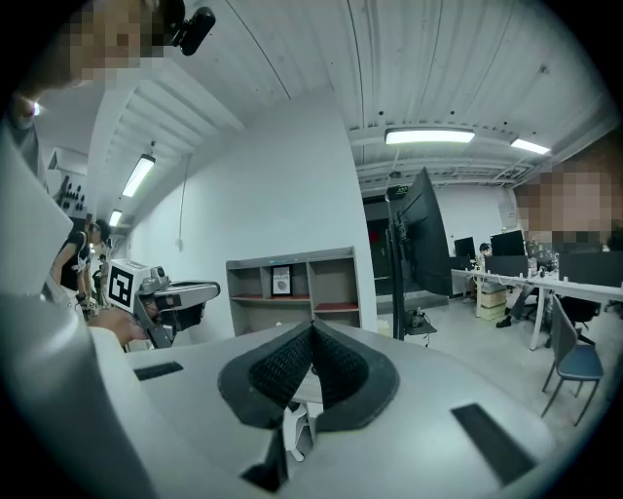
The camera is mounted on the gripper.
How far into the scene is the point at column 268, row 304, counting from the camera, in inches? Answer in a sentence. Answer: The camera is separated from the point at column 268, row 304 by 39.5 in.
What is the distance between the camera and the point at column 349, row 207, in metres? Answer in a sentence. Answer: The point at column 349, row 207 appears at a camera distance of 0.871 m.
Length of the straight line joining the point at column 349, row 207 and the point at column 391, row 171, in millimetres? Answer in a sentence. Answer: Measured in 3D, the distance from the point at column 349, row 207 to the point at column 391, row 171 is 2193 mm.
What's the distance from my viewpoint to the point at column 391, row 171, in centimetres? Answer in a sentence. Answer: The camera sees the point at column 391, row 171 at a depth of 229.3 cm.
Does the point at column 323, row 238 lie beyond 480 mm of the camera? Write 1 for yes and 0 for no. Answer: 1
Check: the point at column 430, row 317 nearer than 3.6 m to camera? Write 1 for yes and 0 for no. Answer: 1
